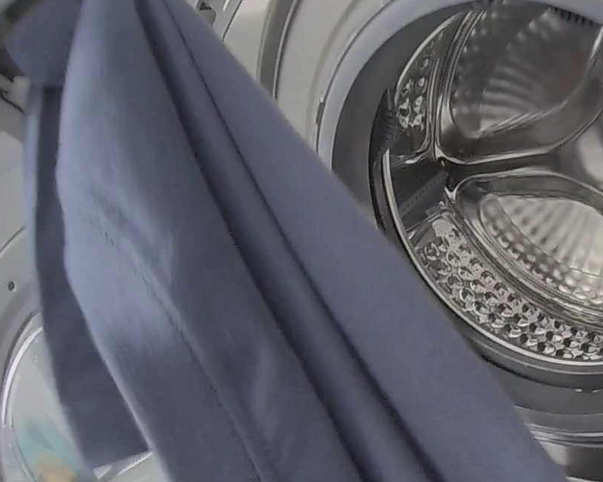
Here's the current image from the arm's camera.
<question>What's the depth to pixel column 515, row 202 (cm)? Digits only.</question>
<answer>49.8</answer>
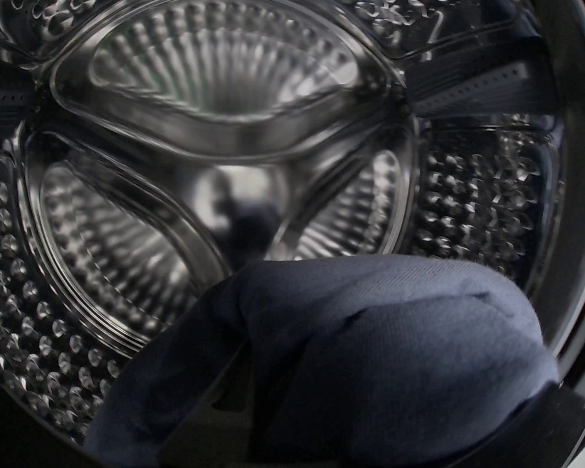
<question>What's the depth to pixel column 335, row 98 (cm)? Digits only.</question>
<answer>18.1</answer>
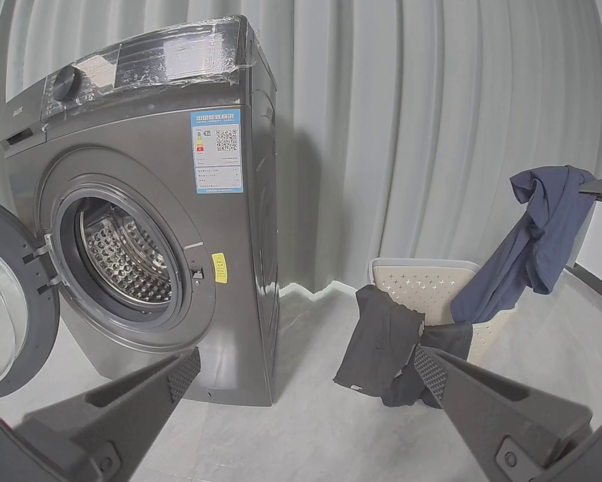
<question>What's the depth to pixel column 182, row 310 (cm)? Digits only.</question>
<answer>39.7</answer>
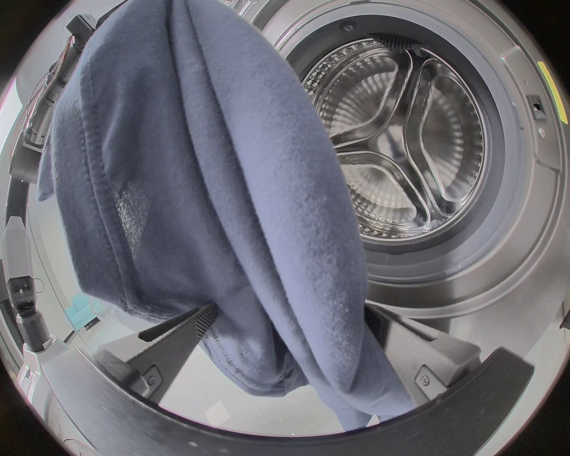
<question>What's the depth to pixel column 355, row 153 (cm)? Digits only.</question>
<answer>38.4</answer>
